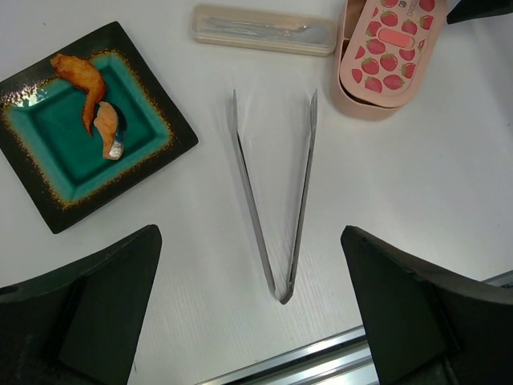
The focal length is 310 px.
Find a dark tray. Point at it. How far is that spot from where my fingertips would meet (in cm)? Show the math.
Where the fingertips would meet: at (253, 236), depth ≈ 14.9 cm
Dark tray: at (56, 218), depth ≈ 36.7 cm
Ahead = object depth - fingertip depth = 36.7 - 14.9 = 21.8 cm
Right of the fingertips ≈ -23.7 cm
Down from the fingertips ≈ 0.8 cm
Total distance = √(ahead² + right² + down²) = √(21.8² + (-23.7)² + 0.8²) = 32.2 cm
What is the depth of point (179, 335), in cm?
37.0
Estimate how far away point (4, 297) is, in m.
0.069
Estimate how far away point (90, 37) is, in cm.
40.8
